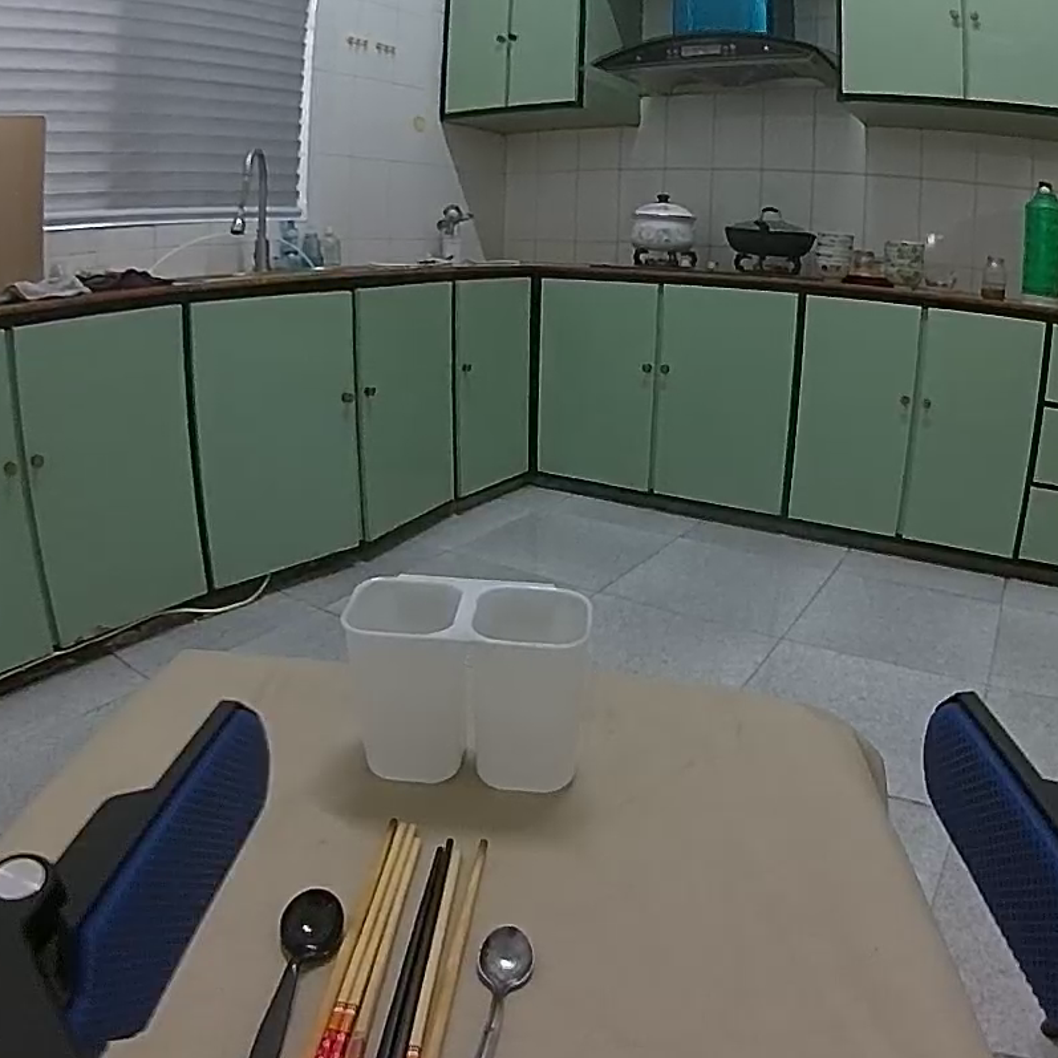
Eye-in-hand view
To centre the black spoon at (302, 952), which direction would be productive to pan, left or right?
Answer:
left
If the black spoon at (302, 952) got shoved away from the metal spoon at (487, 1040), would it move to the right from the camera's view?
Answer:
no
